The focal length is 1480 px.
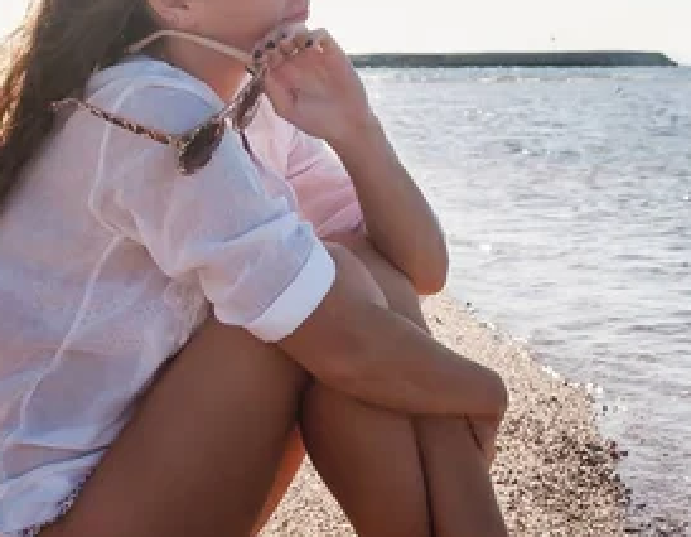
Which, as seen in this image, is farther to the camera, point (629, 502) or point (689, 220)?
point (689, 220)

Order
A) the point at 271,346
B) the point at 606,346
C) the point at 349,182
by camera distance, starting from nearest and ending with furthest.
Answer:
the point at 271,346
the point at 349,182
the point at 606,346

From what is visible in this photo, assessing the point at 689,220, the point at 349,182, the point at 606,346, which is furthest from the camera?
the point at 689,220

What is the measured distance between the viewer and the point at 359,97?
2854 millimetres

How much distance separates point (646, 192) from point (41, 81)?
44.9ft

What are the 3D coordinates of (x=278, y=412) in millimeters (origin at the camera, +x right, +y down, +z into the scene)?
(-113, 246, 2579)

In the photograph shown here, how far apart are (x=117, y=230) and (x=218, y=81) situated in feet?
1.32

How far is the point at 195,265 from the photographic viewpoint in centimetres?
242

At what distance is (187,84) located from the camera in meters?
2.51

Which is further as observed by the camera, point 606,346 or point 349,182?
point 606,346

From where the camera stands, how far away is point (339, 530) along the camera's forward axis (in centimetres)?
373

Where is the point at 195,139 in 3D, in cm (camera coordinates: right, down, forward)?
(-24, -21, 240)

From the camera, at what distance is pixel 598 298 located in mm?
8397

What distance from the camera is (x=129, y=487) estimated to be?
2.56 meters

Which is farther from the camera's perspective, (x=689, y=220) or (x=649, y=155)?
(x=649, y=155)

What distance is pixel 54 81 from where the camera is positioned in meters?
2.58

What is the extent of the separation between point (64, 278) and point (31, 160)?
21 centimetres

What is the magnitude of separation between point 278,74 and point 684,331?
4.80 meters

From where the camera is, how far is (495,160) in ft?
71.5

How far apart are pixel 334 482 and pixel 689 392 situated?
3483 mm

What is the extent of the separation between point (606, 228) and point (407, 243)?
9.45 metres

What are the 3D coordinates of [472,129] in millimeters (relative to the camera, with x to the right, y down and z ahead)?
(2785, -3036, 32300)

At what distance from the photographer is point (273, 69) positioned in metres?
2.81
